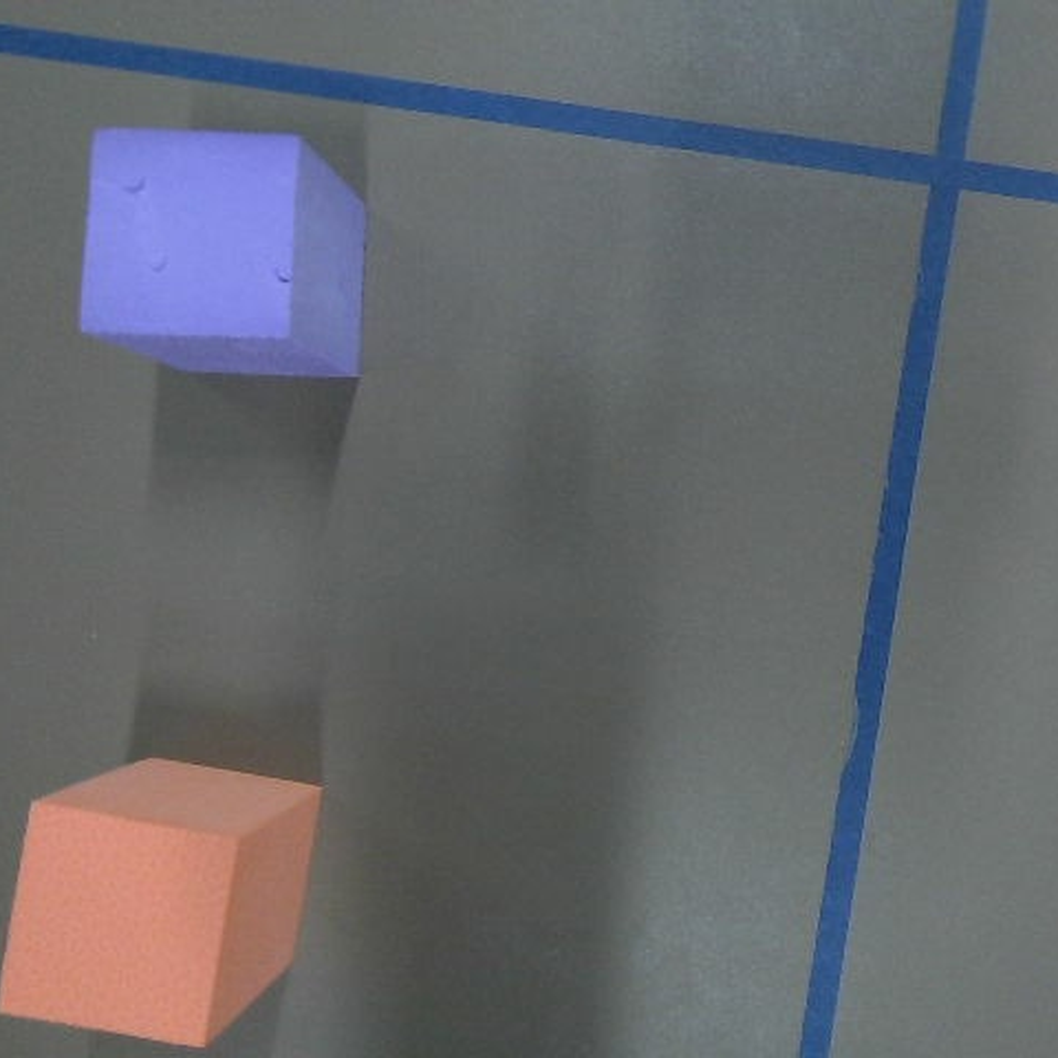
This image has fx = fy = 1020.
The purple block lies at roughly 29.4 centimetres from the camera.
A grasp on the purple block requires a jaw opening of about 8.2 centimetres.
